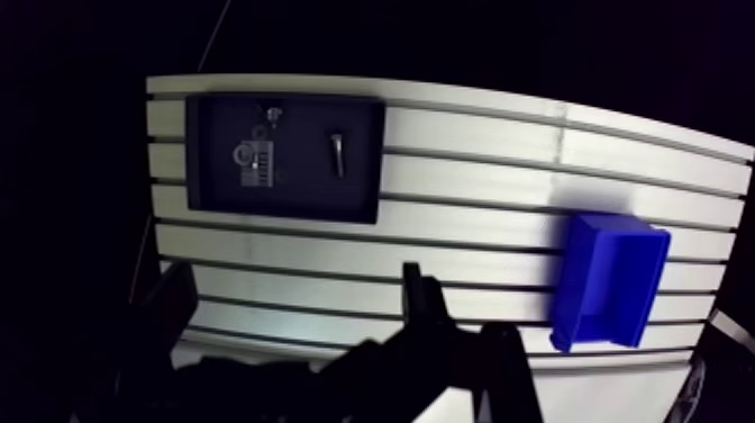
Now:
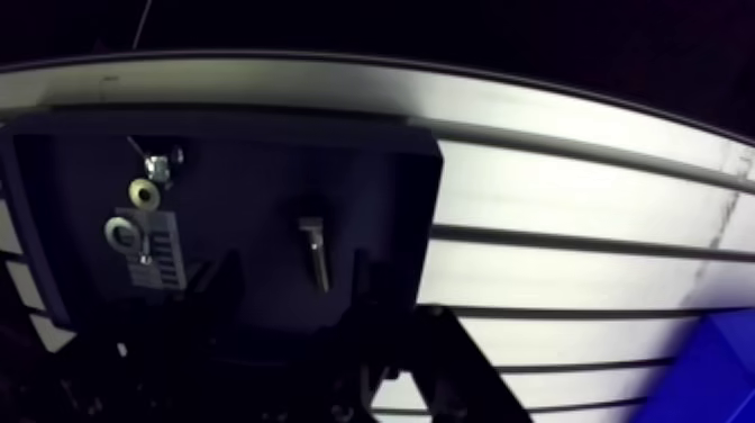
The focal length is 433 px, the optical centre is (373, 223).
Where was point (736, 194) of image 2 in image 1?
[561, 129]
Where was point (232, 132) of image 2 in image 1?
[309, 95]
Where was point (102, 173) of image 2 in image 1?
[238, 123]
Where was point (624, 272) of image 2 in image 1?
[501, 176]
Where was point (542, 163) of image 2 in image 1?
[440, 115]
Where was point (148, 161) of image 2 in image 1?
[268, 110]
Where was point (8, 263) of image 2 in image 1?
[152, 185]
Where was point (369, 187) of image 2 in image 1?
[363, 126]
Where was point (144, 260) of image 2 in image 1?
[254, 165]
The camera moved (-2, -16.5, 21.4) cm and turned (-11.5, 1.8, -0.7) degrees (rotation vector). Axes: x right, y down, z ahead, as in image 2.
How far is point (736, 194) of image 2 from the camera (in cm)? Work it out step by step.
Match in image 1: (561, 129)
Lens distortion: too large to triangulate
Estimated depth ≈ 18.8 cm
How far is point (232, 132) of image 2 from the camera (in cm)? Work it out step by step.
Match in image 1: (309, 95)
Lens distortion: too large to triangulate
Estimated depth ≈ 14.6 cm
